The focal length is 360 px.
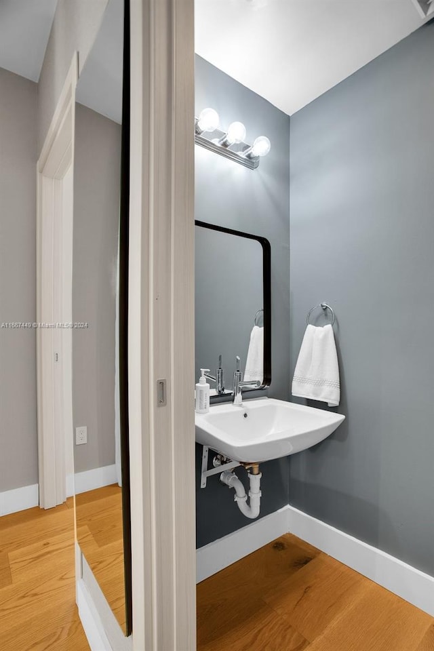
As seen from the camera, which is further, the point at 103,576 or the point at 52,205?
the point at 52,205

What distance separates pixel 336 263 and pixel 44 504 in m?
2.22

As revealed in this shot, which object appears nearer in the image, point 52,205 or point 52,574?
point 52,574

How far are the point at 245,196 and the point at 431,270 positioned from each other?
923 mm

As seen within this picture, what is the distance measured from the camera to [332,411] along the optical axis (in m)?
1.80

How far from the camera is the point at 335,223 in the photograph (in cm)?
180

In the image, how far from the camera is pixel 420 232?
4.87ft

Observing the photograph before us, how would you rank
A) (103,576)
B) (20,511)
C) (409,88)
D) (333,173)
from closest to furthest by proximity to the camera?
(103,576) < (409,88) < (333,173) < (20,511)

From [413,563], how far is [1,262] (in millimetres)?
2611

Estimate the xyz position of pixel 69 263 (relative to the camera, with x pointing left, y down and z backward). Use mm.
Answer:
(875, -368, -2109)

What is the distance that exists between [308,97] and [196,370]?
1.56m

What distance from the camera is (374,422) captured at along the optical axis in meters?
1.63

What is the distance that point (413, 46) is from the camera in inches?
59.6

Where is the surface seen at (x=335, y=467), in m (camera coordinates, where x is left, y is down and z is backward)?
(-0.59, 0.71, -1.79)

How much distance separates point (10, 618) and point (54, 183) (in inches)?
85.9

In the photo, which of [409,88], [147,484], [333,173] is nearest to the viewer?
[147,484]

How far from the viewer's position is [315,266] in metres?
1.89

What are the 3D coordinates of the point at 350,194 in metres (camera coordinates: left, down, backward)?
(-0.65, -0.64, -1.73)

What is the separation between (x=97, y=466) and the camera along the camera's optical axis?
1104 mm

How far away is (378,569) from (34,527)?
1797 millimetres

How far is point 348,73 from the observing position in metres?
1.73

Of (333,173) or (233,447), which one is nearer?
(233,447)

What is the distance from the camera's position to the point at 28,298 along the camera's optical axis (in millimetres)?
2230
